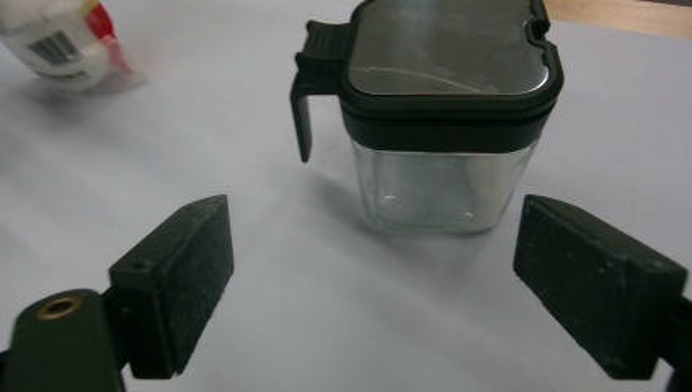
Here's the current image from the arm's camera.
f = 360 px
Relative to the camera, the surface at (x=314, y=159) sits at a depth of 0.22 m.
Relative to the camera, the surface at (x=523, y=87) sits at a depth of 0.11 m.
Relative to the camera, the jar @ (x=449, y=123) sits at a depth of 0.11 m.
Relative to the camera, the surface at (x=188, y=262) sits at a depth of 0.07 m.
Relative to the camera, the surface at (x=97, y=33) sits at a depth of 0.26 m.
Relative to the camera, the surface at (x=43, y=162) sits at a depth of 0.26 m.
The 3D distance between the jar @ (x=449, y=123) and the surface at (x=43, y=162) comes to 0.29 m.
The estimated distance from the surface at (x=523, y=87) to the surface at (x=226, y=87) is 0.23 m.
